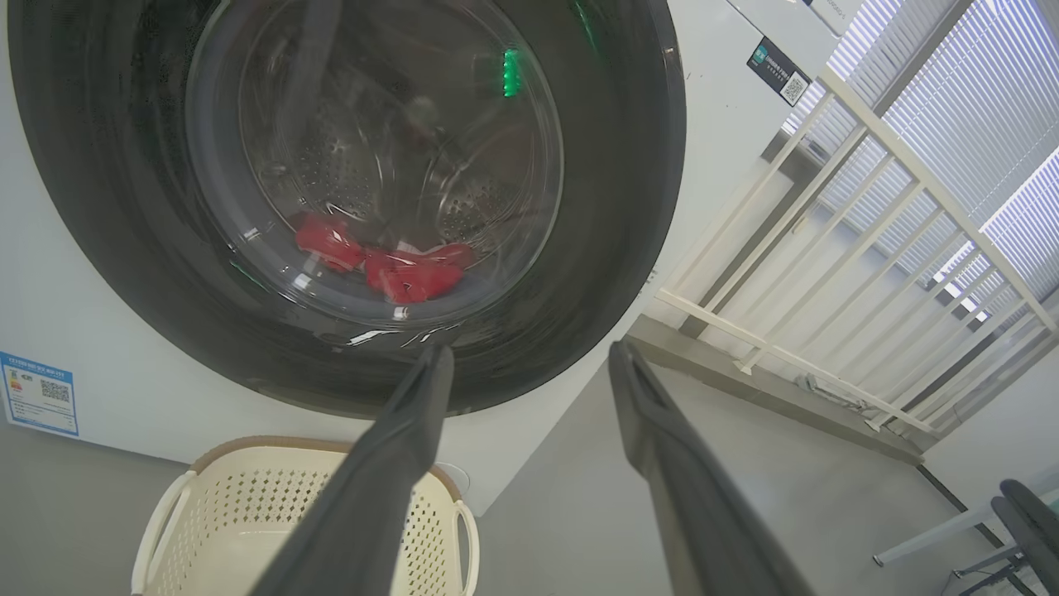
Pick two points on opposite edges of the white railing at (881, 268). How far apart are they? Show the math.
Physical size ≈ 88.2 cm
Endpoints: (796, 369), (948, 190)
Size in the image = √((948 - 796)² + (369 - 190)²) = 235 px
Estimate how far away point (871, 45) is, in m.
1.230
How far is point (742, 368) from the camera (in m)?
1.722
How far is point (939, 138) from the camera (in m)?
1.369
